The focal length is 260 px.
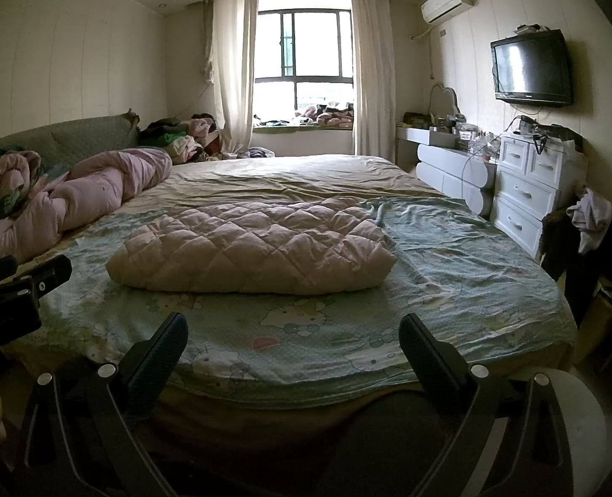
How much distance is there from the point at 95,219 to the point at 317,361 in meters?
1.116

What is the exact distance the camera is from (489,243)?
56.8 cm

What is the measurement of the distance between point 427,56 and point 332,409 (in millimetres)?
3549

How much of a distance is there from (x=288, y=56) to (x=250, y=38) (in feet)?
2.959

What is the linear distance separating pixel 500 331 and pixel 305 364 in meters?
0.309

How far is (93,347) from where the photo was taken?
11.54 inches

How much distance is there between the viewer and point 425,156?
217.2 cm

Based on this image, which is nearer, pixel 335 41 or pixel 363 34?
pixel 363 34

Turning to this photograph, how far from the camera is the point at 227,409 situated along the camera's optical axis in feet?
0.828

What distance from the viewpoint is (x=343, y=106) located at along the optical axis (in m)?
2.810

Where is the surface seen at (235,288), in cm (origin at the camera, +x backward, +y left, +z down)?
(-42.9, 12.0, 7.0)

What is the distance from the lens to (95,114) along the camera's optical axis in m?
1.450

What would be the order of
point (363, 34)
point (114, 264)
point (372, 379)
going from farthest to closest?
1. point (363, 34)
2. point (114, 264)
3. point (372, 379)

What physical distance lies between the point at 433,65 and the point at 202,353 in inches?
134.79

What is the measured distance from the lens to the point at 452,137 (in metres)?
1.976

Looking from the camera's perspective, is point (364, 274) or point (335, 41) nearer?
point (364, 274)

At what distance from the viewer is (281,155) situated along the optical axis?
9.715 ft

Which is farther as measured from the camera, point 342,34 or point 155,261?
point 342,34

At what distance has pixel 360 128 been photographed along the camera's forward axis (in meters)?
2.682

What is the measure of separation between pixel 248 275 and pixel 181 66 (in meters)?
3.402

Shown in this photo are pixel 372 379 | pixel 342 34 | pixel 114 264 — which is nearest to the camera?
pixel 372 379

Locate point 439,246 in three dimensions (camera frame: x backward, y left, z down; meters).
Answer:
(-0.567, -0.323, -0.003)

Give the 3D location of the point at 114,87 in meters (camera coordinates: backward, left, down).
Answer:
(-1.590, 1.810, -1.535)
